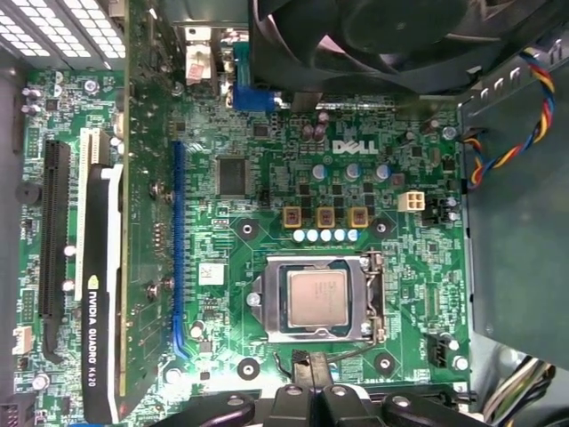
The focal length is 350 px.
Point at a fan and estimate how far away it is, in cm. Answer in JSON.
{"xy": [332, 46], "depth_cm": 13.5}
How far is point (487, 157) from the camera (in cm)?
19.5
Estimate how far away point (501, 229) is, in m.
0.186
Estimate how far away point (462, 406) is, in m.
0.185
